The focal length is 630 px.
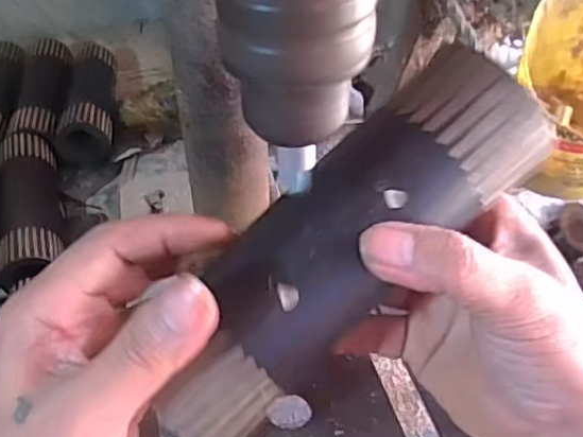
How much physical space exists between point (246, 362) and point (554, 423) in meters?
0.119

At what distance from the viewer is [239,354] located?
225 millimetres

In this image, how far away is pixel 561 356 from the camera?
0.230m

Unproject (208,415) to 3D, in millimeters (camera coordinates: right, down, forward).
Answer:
(-30, 71, 226)

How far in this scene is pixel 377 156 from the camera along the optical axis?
0.788 ft

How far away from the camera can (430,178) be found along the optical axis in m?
0.239

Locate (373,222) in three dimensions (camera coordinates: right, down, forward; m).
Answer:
(0.029, 0.001, 0.230)

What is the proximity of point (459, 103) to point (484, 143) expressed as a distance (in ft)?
0.057

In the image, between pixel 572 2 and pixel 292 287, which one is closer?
pixel 292 287

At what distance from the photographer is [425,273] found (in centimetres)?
22.1

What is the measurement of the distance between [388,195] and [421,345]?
0.090 m

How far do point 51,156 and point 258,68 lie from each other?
0.520 metres

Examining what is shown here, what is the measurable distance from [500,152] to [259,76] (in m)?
0.115

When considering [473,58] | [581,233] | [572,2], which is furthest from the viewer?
[581,233]

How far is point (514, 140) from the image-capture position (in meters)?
0.243

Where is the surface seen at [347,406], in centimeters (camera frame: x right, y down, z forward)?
(2.7, 9.1, 30.7)

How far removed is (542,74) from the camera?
0.518 meters

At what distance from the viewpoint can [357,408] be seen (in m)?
0.306

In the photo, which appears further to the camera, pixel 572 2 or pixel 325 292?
pixel 572 2

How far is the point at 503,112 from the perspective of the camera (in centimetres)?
23.9

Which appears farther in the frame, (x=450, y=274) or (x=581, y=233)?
(x=581, y=233)

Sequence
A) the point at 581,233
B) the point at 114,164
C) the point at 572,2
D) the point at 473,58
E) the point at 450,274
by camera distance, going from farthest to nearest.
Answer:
the point at 114,164
the point at 581,233
the point at 572,2
the point at 473,58
the point at 450,274
